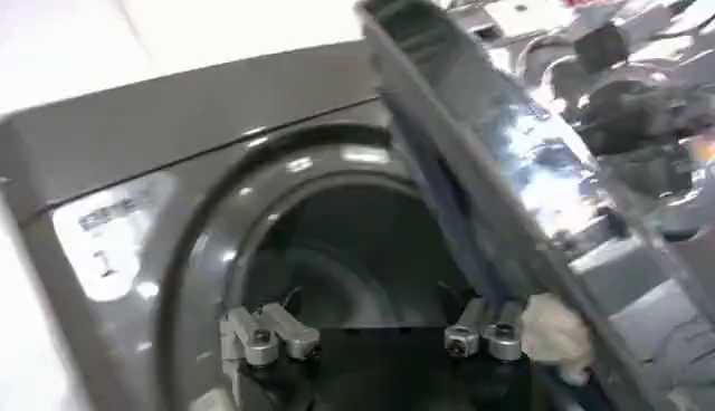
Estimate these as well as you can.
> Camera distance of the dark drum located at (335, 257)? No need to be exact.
About 20 in.
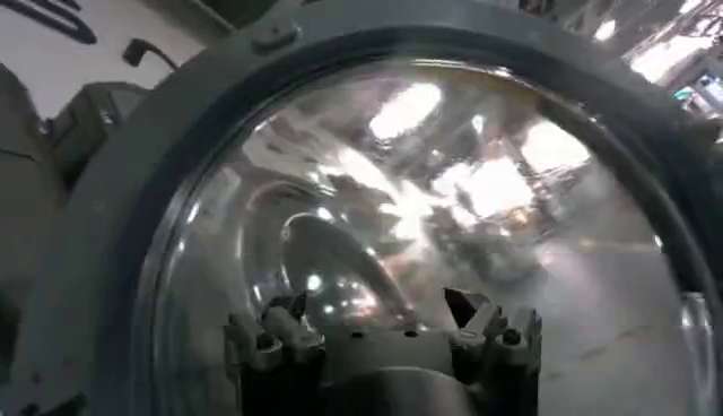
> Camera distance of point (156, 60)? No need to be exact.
About 93 in.
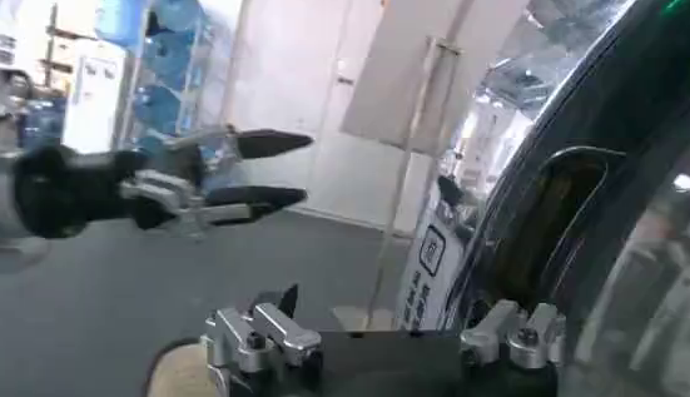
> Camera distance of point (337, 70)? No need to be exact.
About 125 in.
